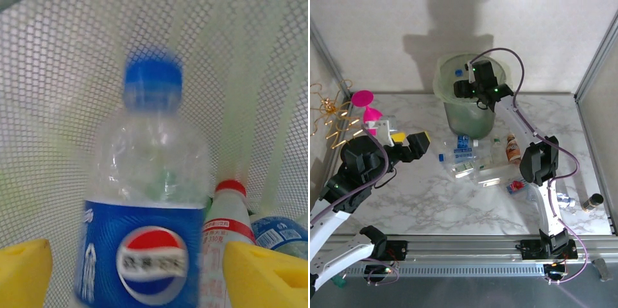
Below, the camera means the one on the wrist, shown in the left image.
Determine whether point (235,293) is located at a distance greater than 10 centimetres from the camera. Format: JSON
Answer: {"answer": false}
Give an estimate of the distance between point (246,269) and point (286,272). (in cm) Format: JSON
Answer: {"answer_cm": 1.0}
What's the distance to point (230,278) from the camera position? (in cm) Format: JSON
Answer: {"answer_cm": 8.8}
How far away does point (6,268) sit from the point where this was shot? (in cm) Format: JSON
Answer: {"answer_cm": 6.5}
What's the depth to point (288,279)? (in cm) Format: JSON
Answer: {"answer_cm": 7.3}
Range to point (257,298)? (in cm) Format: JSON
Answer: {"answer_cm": 7.1}
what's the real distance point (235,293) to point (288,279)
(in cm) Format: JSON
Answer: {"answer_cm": 1.9}
